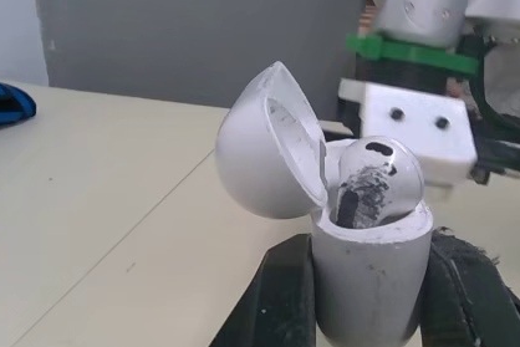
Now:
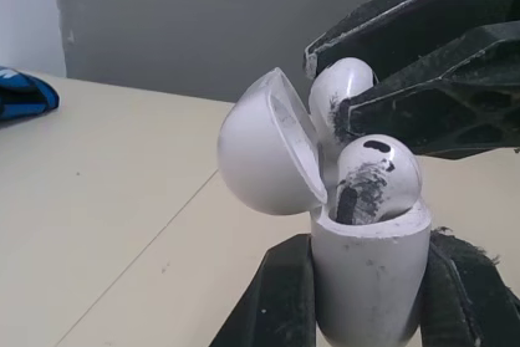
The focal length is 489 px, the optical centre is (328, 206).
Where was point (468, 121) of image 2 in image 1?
moved
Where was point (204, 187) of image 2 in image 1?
[179, 189]
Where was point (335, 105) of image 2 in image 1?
moved
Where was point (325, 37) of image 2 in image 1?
moved
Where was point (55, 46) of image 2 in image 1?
[36, 55]
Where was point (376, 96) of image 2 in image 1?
moved
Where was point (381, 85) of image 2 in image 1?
moved
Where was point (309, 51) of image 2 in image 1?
moved
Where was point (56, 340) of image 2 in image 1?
[16, 346]
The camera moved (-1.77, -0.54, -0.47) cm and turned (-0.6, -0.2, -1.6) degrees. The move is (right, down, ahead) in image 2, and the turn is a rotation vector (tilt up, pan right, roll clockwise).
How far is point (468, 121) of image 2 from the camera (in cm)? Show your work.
Match in image 1: it moved, so can't triangulate
Depth by eye ≈ 9.4 cm
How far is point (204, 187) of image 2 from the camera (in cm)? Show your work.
Match in image 1: (179, 189)
Lens distortion: small
With the camera's turn undone = (179, 189) rotated by (0.6, 0.2, 1.6) degrees = (181, 180)
Shift in x = 181 − 204 = -23 px
Pixels from centre = 181 − 328 = -147 px
Depth = (focal length × move right − pixels from centre × move ahead) ÷ shift = (489 × (-1.77) − (-147) × (-0.47)) ÷ (-23) = (-865.53 − 69.09) ÷ (-23) = -934.62 ÷ (-23) = 40.6 cm
